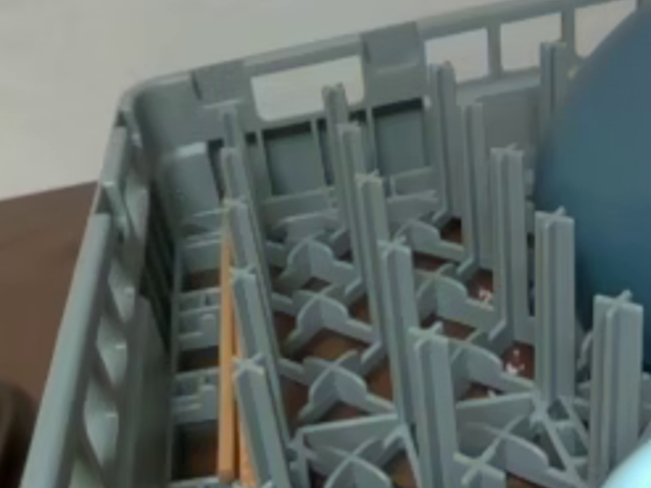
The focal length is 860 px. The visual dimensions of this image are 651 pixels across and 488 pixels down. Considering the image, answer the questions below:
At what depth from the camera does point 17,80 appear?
0.57 m

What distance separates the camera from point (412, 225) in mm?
452

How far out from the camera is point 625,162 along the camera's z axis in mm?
316

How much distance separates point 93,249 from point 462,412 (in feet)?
0.50

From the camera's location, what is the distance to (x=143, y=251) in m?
0.39

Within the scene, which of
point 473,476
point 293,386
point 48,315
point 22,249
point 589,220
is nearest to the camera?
point 473,476

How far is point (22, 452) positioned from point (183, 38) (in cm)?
30.8

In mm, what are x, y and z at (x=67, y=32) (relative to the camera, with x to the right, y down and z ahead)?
(-172, -141, 556)

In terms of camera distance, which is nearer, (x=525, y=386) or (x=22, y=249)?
(x=525, y=386)

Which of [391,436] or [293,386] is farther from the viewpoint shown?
[293,386]

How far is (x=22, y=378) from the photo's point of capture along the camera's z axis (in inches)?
16.36

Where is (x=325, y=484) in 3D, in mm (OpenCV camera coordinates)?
(-1, 88, 313)

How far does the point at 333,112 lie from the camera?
45.9 centimetres

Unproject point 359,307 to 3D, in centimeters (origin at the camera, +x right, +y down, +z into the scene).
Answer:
(1.5, 3.0, 41.7)

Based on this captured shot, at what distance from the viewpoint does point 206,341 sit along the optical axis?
0.40m

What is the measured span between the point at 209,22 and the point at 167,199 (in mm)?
148

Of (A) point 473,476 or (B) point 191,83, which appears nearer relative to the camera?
(A) point 473,476

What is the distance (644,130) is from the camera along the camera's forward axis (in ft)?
1.04

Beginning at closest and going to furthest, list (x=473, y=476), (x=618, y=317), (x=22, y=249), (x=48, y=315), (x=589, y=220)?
(x=473, y=476), (x=618, y=317), (x=589, y=220), (x=48, y=315), (x=22, y=249)

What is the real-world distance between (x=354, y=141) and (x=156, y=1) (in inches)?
7.43

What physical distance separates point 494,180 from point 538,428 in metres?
0.10

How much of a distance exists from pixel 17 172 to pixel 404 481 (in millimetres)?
404

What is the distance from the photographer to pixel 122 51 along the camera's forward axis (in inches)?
22.29
